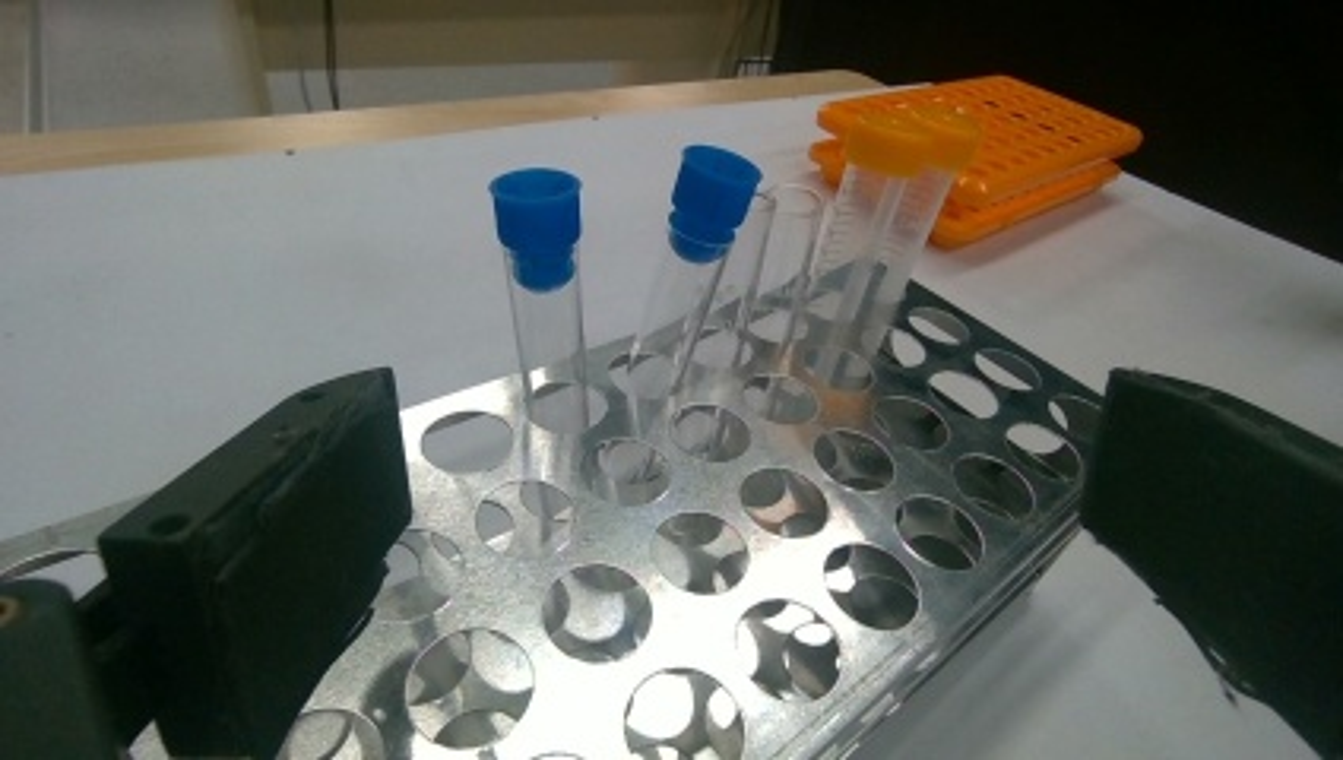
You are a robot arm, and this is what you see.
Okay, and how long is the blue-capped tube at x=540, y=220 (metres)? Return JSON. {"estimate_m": 0.055}
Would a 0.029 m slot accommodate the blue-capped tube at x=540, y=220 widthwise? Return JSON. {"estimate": true}
